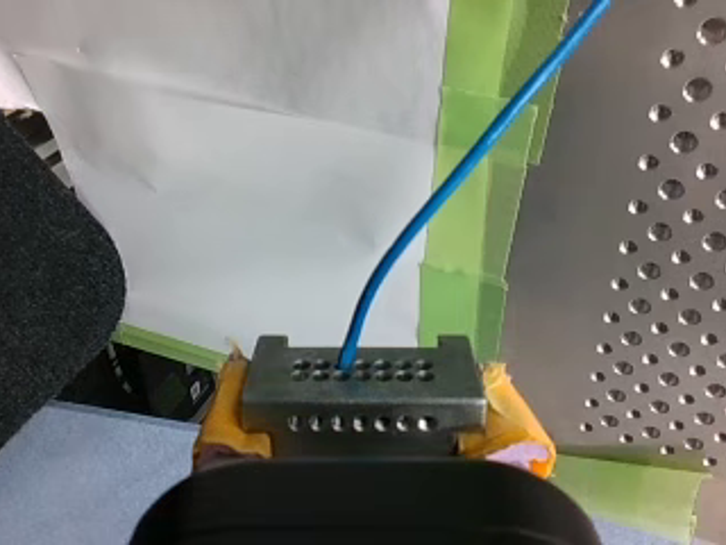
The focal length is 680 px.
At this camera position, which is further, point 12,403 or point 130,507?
point 130,507

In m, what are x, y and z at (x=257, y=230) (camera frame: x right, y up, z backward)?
(-0.058, 0.023, -0.377)

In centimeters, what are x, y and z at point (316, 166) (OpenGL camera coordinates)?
(-2.3, 5.1, -33.1)

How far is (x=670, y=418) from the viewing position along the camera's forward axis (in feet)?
1.106

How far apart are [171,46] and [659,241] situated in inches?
9.47

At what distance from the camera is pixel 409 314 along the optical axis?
14.41 inches

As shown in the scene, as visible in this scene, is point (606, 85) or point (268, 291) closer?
point (606, 85)

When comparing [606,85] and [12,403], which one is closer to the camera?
[606,85]

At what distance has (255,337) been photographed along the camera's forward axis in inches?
17.13

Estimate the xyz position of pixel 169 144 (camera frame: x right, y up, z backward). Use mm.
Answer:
(-106, 70, -376)

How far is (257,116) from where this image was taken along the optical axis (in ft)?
1.084

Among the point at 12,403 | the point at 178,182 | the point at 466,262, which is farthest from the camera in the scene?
the point at 12,403

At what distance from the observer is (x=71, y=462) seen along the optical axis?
481 mm

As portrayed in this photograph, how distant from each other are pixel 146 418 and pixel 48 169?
17.5cm

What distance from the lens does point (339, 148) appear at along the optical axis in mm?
318

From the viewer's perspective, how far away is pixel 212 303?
433 millimetres

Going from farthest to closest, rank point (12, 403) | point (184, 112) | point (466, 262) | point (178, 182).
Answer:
point (12, 403) → point (178, 182) → point (184, 112) → point (466, 262)

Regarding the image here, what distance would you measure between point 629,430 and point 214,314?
0.254 metres

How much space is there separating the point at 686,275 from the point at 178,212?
271mm

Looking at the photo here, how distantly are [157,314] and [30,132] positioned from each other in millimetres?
141

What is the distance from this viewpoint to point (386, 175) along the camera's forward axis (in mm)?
316

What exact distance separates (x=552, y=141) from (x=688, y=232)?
2.53 inches

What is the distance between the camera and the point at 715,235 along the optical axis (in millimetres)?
269
